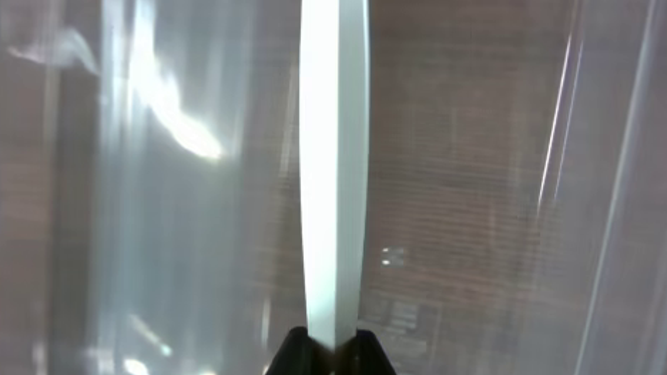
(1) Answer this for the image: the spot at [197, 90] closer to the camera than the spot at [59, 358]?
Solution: yes
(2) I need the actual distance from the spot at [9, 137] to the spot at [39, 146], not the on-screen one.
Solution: approx. 2.1 cm
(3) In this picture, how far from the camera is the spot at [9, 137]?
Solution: approx. 25.0 cm
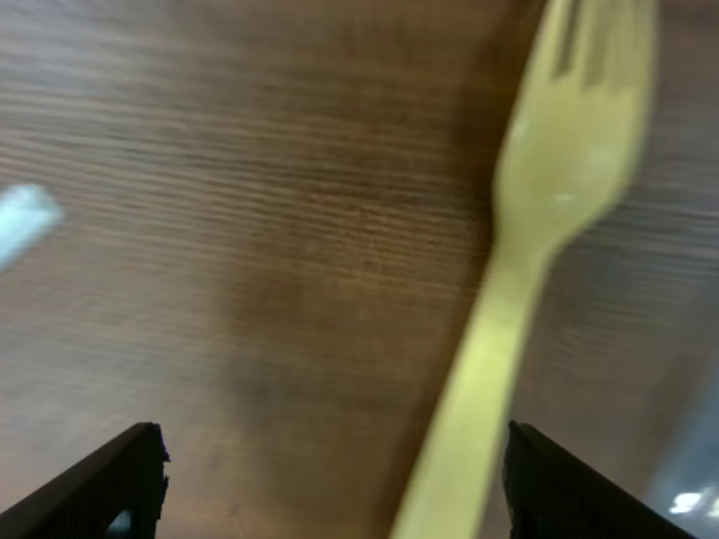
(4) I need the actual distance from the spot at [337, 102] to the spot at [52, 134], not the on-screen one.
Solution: approx. 5.7 cm
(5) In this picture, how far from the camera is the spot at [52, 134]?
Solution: approx. 9.9 cm
